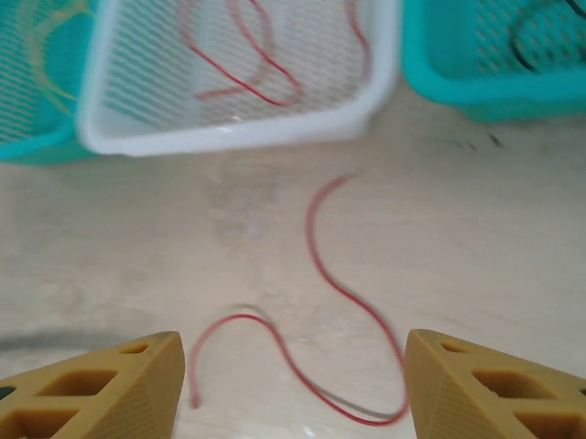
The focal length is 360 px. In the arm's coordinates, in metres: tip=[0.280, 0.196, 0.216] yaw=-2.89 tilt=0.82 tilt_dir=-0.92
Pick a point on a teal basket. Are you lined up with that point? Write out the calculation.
Teal basket: pixel (462, 63)
Where the gripper would land, going straight down: (398, 327)
Gap right in the picture ≈ 0.068 m
Gap up in the picture ≈ 0.205 m
Picture right, in the arm's axes = (cos(yaw), sin(yaw)) = (cos(-2.89), sin(-2.89)) = (-0.969, -0.249)
Picture up, in the arm's axes = (-sin(yaw), cos(yaw)) = (0.249, -0.969)
Move = gap right · picture right + gap up · picture up = 0.068 · (-0.969, -0.249) + 0.205 · (0.249, -0.969) = (-0.015, -0.216) m
New position = tip + move = (0.280, 0.196) + (-0.015, -0.216) = (0.265, -0.020) m
Length of the move = √((-0.015)² + (-0.216)²) = 0.217 m
Lined up (within 0.02 m)? 0.217 ≥ 0.02, so no
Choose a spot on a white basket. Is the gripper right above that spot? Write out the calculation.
White basket: pixel (141, 109)
Where the gripper would land, going straight down: (398, 327)
Gap right in the picture ≈ -0.215 m
Gap up in the picture ≈ 0.200 m
Picture right, in the arm's axes = (cos(yaw), sin(yaw)) = (cos(-2.89), sin(-2.89)) = (-0.969, -0.249)
Picture up, in the arm's axes = (-sin(yaw), cos(yaw)) = (0.249, -0.969)
Move = gap right · picture right + gap up · picture up = -0.215 · (-0.969, -0.249) + 0.200 · (0.249, -0.969) = (0.258, -0.140) m
New position = tip + move = (0.280, 0.196) + (0.258, -0.140) = (0.538, 0.056) m
Length of the move = √(0.258² + (-0.140)²) = 0.294 m
Lined up (within 0.02 m)? 0.294 ≥ 0.02, so no
